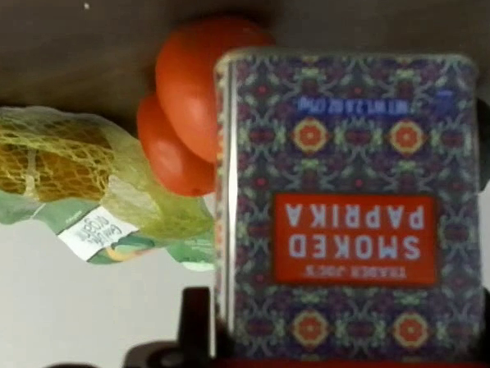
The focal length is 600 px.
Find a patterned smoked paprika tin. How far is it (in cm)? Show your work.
Position in the image: (349, 269)
Endpoints: (349, 54), (349, 361)
Apparent span = 361 - 54 = 307 px
Physical span ~ 7.1 cm
Distance = focal length * physical span / apparent span = 600 * 7.1 / 307 = 13.9 cm
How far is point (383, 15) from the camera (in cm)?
24.8
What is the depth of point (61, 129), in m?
0.35
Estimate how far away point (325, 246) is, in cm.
13.7
